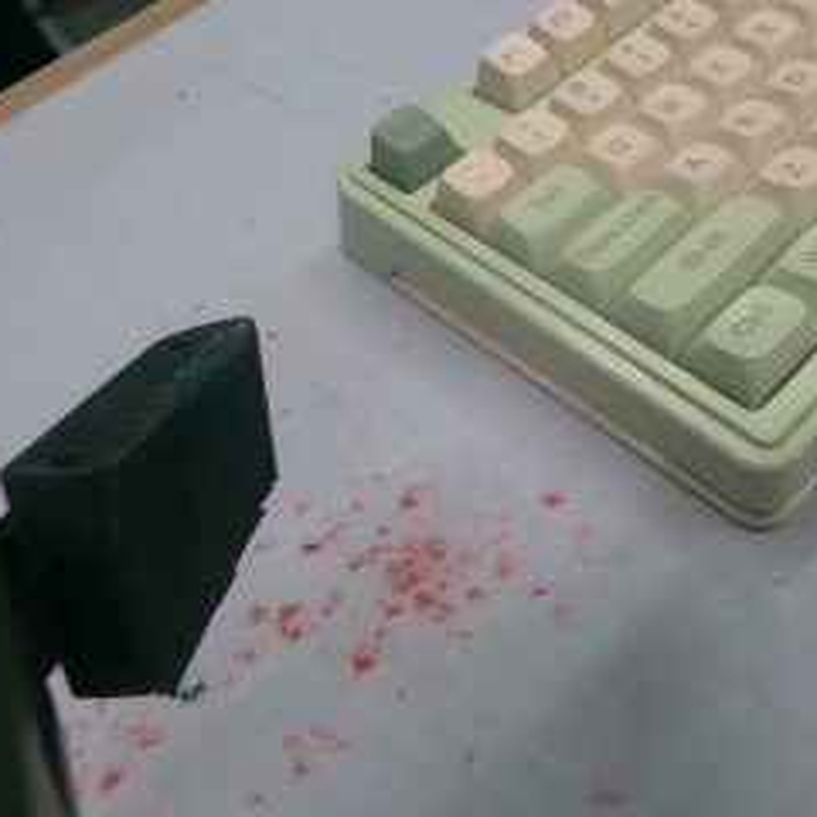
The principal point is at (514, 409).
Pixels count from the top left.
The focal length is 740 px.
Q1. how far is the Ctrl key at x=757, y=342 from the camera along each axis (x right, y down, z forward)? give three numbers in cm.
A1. 4.4, -1.2, 13.5

